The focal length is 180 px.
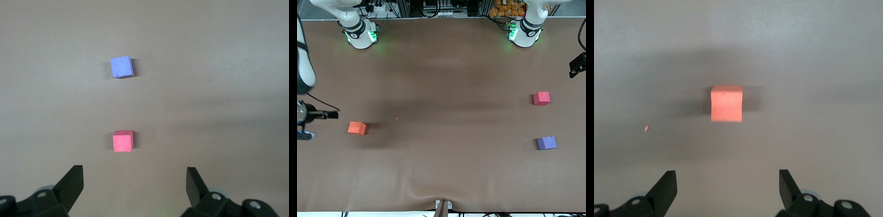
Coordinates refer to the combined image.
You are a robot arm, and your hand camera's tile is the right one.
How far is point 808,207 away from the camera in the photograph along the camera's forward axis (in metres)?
0.096

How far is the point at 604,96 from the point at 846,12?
54.3cm

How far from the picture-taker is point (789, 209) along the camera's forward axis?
94 mm

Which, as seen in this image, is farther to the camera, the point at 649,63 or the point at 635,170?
the point at 635,170

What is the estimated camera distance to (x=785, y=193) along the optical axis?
12.9cm

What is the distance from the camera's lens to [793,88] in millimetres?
386

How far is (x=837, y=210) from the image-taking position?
0.309 ft

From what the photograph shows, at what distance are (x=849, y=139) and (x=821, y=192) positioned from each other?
0.174 m

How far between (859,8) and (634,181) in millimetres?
674

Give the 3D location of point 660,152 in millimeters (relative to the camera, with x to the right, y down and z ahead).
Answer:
(-205, 114, 451)

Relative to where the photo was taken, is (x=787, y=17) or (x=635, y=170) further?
(x=635, y=170)

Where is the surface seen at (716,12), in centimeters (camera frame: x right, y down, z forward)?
(-4.5, -18.7, 33.5)

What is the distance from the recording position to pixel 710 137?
1.419ft

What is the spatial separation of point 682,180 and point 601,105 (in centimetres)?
27.6

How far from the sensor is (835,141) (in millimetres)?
431

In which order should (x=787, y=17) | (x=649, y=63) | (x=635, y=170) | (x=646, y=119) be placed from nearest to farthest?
(x=787, y=17), (x=649, y=63), (x=646, y=119), (x=635, y=170)

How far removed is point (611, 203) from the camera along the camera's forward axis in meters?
0.516
